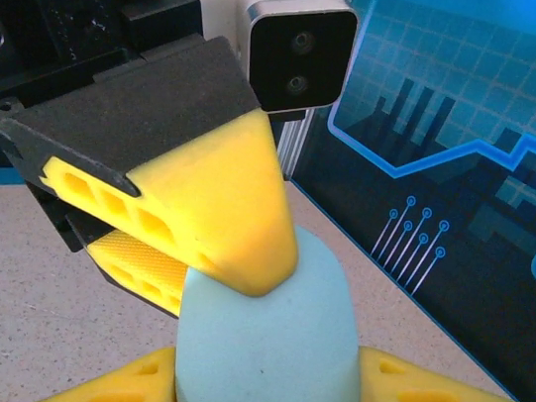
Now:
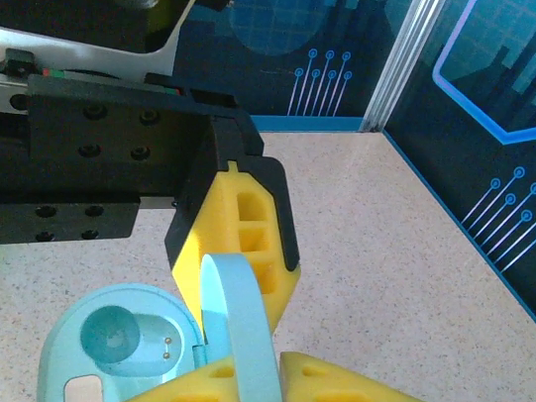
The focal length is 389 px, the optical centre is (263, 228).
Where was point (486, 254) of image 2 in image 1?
[397, 280]
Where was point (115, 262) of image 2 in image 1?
[6, 315]
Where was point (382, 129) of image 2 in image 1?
[290, 178]
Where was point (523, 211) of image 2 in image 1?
[420, 234]
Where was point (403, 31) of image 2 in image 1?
hidden
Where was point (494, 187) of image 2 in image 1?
[393, 217]
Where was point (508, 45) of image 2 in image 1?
[384, 95]
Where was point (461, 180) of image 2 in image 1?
[364, 215]
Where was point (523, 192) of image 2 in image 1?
[417, 218]
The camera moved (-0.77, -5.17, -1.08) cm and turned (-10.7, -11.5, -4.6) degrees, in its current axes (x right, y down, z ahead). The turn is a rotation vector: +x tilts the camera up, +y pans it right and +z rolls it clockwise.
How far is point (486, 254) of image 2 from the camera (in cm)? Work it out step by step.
Same point in image 1: (397, 280)
Lens distortion: small
Corrected for the turn = (397, 280) rotated by (10.7, 11.5, 4.6) degrees = (488, 223)
Shift in y = 223 − 254 = -31 px
Pixels from centre = 223 − 228 = -5 px
Depth = (focal length × move down − pixels from centre × move ahead) ÷ shift = (389 × (-5.17) − (-5) × (-1.08)) ÷ (-31) = (-2011.13 − 5.4) ÷ (-31) = -2016.53 ÷ (-31) = 65.0 cm
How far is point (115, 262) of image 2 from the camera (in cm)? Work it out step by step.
Same point in image 1: (6, 315)
Lens distortion: small
Corrected for the turn = (6, 315) rotated by (10.7, 11.5, 4.6) degrees = (107, 221)
Shift in y = 221 − 262 = -41 px
Pixels from centre = 221 − 228 = -7 px
Depth = (focal length × move down − pixels from centre × move ahead) ÷ shift = (389 × (-5.17) − (-7) × (-1.08)) ÷ (-41) = (-2011.13 − 7.56) ÷ (-41) = -2018.69 ÷ (-41) = 49.2 cm
